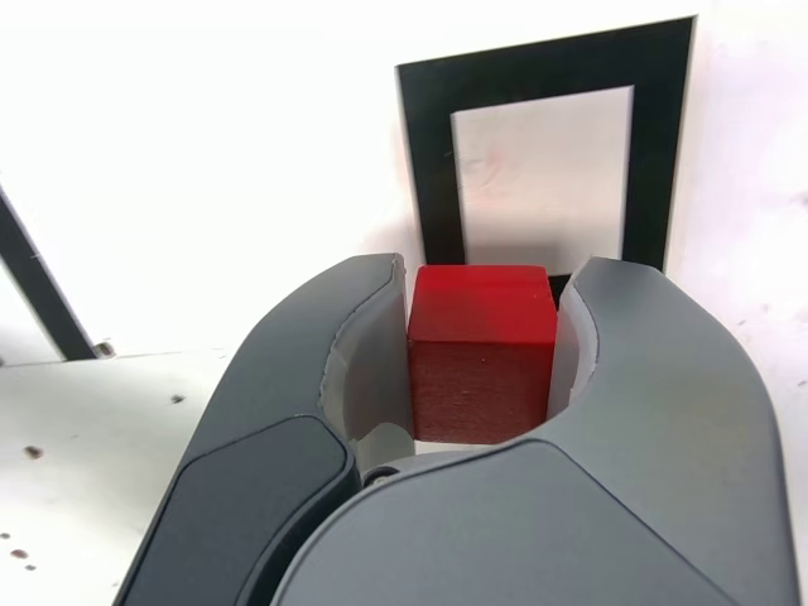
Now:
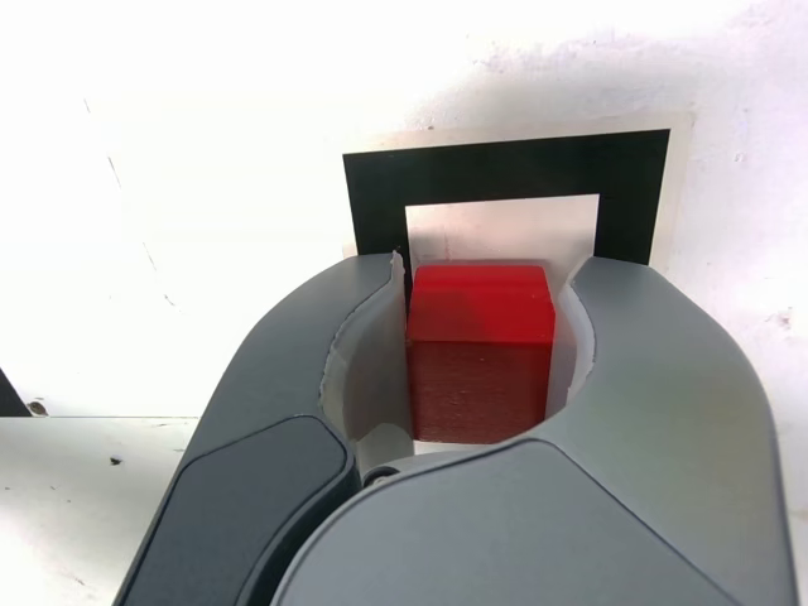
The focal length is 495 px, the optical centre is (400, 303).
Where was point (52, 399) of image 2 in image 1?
[119, 339]
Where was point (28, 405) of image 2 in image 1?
[95, 347]
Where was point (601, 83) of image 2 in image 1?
out of view
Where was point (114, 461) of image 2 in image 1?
[176, 399]
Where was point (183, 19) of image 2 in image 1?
out of view
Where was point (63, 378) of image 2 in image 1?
[131, 315]
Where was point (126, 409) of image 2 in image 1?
[190, 344]
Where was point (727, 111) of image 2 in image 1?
out of view
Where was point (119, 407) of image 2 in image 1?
[183, 342]
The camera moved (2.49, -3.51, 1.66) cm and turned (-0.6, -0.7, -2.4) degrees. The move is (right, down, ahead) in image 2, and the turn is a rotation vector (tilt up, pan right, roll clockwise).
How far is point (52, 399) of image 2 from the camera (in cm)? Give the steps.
Match in image 1: (119, 339)
Lens distortion: small
Corrected for the turn = (119, 339) rotated by (0.6, 0.7, 2.4) degrees = (126, 322)
Disparity in y = 322 - 399 = -77 px
Pixels from centre = 322 - 303 = 19 px
Depth = (focal length × move down - pixels from centre × move ahead) / disparity = (495 × (-3.51) - 19 × 1.66) / (-77) = (-1737.45 - 31.54) / (-77) = -1768.99 / (-77) = 23.0 cm
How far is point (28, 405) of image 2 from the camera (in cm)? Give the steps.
Match in image 1: (95, 347)
Lens distortion: small
Corrected for the turn = (95, 347) rotated by (0.6, 0.7, 2.4) degrees = (102, 329)
Disparity in y = 329 - 405 = -76 px
Pixels from centre = 329 - 303 = 26 px
Depth = (focal length × move down - pixels from centre × move ahead) / disparity = (495 × (-3.51) - 26 × 1.66) / (-76) = (-1737.45 - 43.16) / (-76) = -1780.61 / (-76) = 23.4 cm
